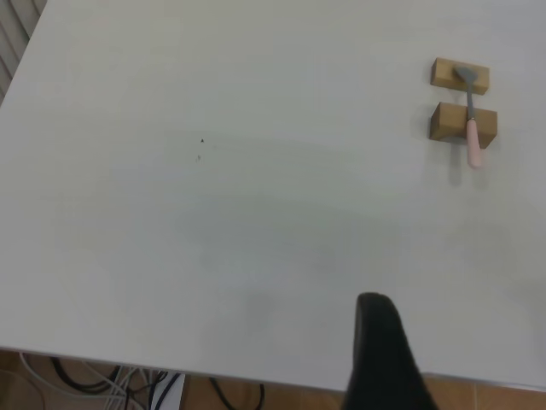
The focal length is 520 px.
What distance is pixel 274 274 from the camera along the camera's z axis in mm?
469

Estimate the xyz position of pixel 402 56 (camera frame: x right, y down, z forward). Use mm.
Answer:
(140, -175, 596)

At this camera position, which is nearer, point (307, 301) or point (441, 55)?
point (307, 301)

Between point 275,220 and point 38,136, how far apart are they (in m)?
0.247

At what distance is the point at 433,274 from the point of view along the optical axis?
0.480m

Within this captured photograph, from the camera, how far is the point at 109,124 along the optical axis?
52.8cm

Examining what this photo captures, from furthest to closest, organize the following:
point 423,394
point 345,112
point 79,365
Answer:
point 79,365
point 345,112
point 423,394

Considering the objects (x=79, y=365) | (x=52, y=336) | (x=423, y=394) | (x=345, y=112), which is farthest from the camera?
(x=79, y=365)

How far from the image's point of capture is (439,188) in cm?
52.2

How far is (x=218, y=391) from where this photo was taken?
4.062 ft

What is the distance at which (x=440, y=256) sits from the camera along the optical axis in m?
0.488

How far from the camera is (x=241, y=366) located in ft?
1.420

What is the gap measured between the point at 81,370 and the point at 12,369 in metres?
0.161

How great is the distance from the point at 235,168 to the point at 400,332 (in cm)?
42.1

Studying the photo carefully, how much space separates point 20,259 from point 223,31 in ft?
1.064

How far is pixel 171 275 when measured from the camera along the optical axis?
46.2 cm

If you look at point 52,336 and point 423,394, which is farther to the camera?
point 52,336

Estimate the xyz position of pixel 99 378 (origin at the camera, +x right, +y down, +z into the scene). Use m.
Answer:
(-0.418, 0.391, 1.230)

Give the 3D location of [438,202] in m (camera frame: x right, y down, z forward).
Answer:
(0.157, -0.008, 0.514)

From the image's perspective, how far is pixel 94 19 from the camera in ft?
1.934

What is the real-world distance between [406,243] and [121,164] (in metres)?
0.283

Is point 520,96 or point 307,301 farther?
point 520,96

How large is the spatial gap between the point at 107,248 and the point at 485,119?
0.389 m
